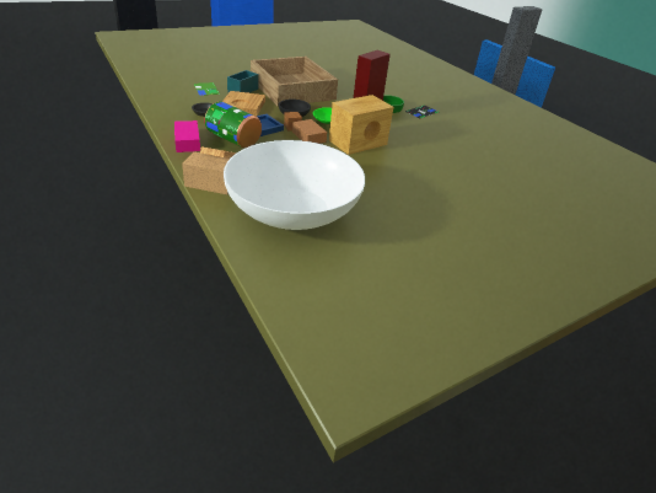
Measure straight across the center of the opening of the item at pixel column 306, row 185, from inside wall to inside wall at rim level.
around 23.9 centimeters
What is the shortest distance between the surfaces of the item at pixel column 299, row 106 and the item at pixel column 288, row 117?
around 1.3 centimeters
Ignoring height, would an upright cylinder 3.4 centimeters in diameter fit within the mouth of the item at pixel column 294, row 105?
yep
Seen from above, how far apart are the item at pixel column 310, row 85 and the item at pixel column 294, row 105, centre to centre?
around 17.7 centimeters
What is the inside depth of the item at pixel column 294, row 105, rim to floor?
around 2.0 centimeters
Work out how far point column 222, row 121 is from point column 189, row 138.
around 7.9 centimeters
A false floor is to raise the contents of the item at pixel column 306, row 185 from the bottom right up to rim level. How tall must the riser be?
around 7.4 centimeters
